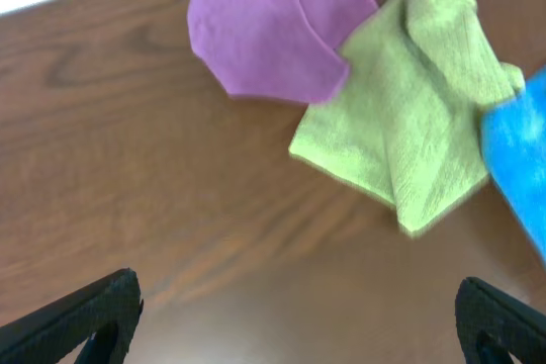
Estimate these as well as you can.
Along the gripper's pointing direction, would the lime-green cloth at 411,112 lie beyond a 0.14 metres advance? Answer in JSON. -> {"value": true}
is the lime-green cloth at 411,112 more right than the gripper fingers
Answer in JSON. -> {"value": true}
